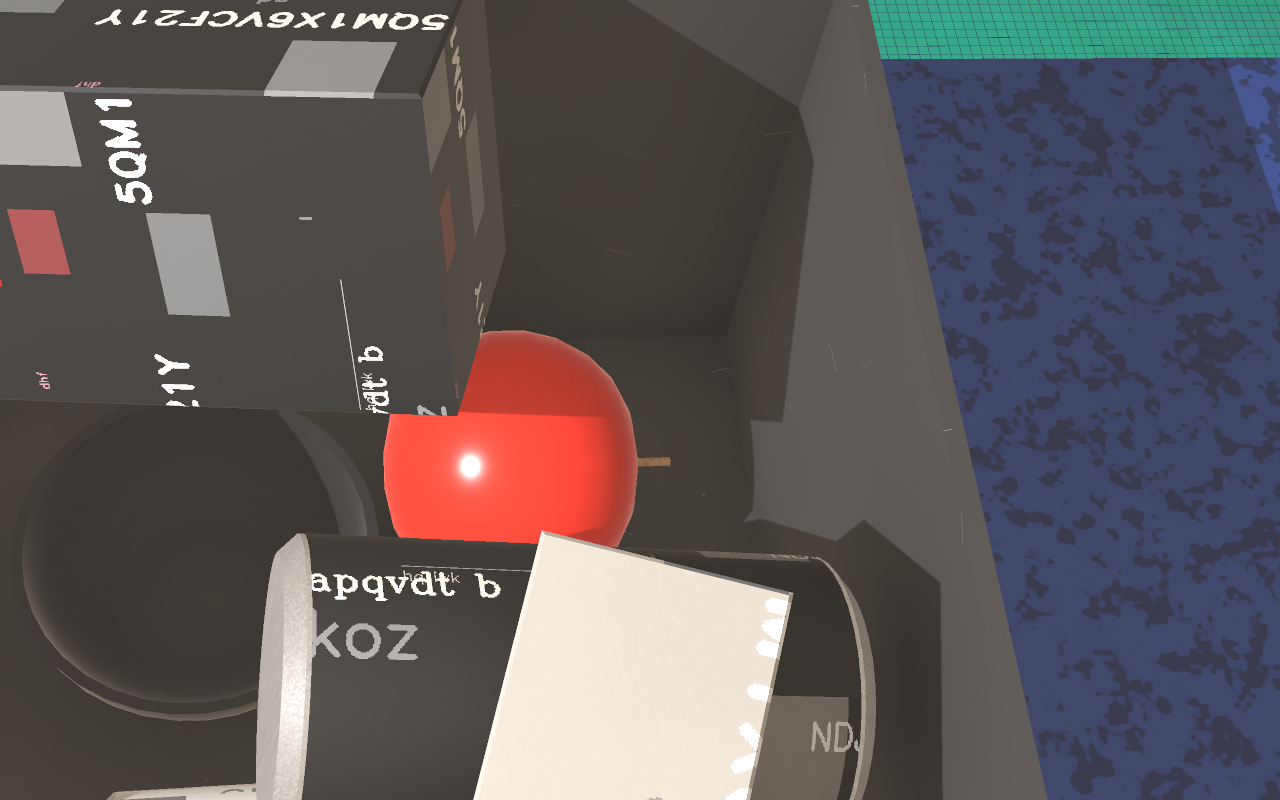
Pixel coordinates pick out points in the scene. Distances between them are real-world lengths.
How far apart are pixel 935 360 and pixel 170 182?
163mm

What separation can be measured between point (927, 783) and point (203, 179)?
0.20 metres

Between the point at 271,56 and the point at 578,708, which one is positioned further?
the point at 271,56

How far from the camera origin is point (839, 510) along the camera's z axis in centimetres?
45.2

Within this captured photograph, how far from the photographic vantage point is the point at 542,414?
46.8cm

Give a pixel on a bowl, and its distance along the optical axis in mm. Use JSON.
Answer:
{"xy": [174, 549], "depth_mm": 512}

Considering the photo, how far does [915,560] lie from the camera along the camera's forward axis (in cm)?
39.3

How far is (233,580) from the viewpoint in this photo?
510 mm

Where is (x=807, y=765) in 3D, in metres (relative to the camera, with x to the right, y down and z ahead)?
(0.034, 0.074, 0.364)

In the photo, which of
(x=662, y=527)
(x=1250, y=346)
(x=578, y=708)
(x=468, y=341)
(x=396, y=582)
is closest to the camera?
(x=578, y=708)

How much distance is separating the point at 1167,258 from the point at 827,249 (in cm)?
21.6

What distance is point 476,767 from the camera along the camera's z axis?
345 millimetres

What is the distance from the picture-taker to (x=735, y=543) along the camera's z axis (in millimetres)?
542

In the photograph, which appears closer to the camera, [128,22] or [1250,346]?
[128,22]

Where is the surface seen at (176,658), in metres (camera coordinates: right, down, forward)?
(-0.129, 0.072, 0.496)

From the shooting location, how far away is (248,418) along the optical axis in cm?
50.5

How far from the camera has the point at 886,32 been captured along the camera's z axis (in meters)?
1.78

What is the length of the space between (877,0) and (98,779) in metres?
1.47
